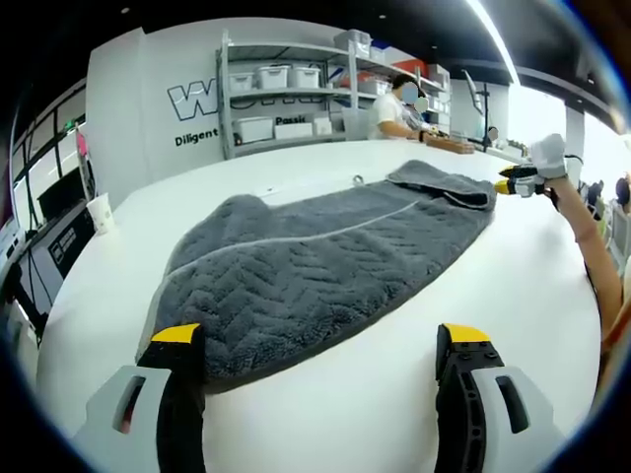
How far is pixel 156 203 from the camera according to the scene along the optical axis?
418 millimetres

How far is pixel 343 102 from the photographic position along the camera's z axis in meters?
2.667

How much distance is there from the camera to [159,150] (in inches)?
67.41

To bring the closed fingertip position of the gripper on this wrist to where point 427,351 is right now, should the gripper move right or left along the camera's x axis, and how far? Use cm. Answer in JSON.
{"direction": "right", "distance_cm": 7.5}

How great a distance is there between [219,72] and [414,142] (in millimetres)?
2256

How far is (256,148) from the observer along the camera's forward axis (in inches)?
78.56

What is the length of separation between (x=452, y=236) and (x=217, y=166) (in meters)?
0.822

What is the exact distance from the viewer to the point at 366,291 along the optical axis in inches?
5.95

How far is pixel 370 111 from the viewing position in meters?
1.431

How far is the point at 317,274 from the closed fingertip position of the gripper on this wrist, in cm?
5.1

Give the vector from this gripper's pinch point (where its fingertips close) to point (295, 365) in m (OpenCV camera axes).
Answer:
(-0.013, 0.030, -0.010)

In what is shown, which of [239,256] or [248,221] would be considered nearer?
[239,256]

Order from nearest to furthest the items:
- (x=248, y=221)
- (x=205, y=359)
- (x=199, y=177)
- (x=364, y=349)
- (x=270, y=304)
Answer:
(x=205, y=359), (x=364, y=349), (x=270, y=304), (x=248, y=221), (x=199, y=177)

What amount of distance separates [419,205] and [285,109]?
2.715 meters

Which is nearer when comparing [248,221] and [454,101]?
[248,221]

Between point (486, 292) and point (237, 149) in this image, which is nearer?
point (486, 292)

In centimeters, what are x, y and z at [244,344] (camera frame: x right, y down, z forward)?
(-4.7, 6.8, 11.3)

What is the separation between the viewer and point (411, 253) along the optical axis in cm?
19.0

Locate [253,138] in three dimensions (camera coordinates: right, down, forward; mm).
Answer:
(-706, -1063, 2006)

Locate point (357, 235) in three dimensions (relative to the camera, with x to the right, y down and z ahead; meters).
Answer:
(0.041, -0.002, 0.224)

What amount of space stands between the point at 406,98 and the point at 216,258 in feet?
6.057

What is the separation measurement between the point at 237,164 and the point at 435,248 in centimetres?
73.7

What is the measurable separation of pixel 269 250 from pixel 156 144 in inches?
100.85

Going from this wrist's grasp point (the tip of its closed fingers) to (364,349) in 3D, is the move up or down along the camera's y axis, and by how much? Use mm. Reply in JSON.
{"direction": "down", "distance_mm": 23}

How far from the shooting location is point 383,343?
0.122 metres

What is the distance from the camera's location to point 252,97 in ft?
6.287

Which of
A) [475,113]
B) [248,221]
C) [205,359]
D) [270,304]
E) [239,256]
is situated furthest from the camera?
[475,113]
